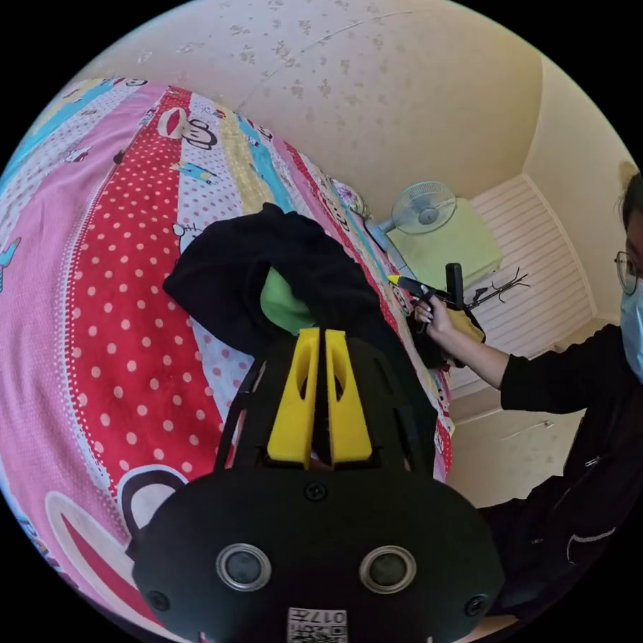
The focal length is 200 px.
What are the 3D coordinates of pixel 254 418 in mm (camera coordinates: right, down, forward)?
(-26, 37, 69)

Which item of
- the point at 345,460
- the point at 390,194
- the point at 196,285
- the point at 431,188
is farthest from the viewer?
the point at 390,194

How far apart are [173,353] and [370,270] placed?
79.5 centimetres

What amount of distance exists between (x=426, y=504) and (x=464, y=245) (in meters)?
2.674

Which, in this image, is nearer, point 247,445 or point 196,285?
point 247,445

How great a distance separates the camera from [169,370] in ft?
0.426

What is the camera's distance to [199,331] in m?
0.168

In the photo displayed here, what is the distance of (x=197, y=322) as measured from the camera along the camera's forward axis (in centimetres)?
17.1

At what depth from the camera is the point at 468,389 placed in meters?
2.240

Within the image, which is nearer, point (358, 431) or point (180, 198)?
point (358, 431)

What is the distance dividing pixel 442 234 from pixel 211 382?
2.632 meters

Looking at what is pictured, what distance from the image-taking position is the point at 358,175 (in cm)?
128.7

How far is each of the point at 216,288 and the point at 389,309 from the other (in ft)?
2.284

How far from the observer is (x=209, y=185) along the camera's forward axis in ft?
0.887

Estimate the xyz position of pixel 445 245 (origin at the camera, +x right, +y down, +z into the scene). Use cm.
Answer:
(144.2, -91.8, 200.7)

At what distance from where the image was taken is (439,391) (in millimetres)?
839

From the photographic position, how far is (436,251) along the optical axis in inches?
80.83

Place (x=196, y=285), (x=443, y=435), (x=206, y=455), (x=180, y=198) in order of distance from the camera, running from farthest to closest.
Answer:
(x=443, y=435)
(x=180, y=198)
(x=196, y=285)
(x=206, y=455)

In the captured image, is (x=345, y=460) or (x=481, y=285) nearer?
(x=345, y=460)

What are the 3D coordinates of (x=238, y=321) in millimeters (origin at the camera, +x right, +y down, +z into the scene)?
(-79, 0, 183)

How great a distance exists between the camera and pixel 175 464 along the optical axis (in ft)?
0.317

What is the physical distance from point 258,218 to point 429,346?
88.3 cm

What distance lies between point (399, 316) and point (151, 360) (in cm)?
87.9
